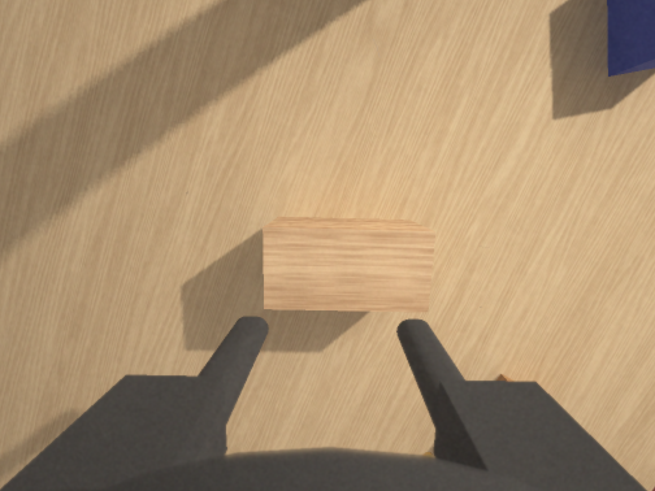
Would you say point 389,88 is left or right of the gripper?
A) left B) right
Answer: B
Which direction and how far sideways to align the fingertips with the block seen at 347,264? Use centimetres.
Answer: 0.8 centimetres to the right
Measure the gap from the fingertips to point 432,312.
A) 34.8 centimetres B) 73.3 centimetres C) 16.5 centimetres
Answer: C
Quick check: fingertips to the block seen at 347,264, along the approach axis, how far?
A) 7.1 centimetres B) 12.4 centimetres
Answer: A
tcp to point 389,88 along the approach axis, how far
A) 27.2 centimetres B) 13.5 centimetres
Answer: B
